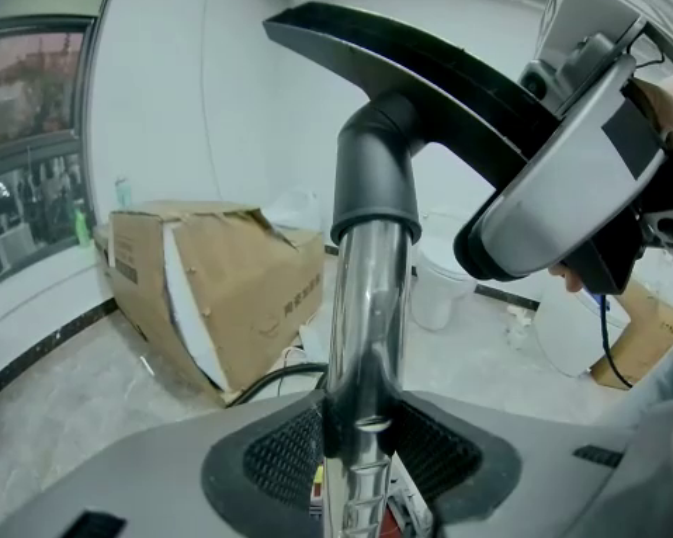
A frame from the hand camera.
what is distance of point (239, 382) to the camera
2.3 feet
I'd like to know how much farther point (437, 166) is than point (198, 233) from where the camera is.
3.1 feet
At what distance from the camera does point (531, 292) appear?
4.4 feet
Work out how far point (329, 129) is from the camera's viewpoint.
5.3 feet
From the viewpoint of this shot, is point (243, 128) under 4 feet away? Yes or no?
no
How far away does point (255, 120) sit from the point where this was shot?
5.2 feet
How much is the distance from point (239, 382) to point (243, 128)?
6.0 feet
